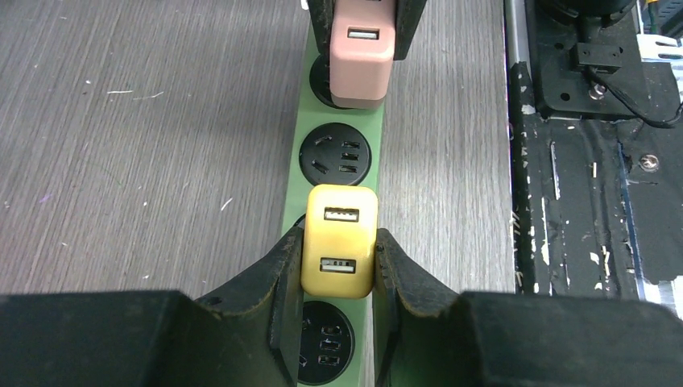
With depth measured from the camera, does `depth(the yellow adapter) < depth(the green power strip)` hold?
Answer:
yes
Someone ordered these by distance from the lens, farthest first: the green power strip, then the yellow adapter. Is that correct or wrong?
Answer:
correct
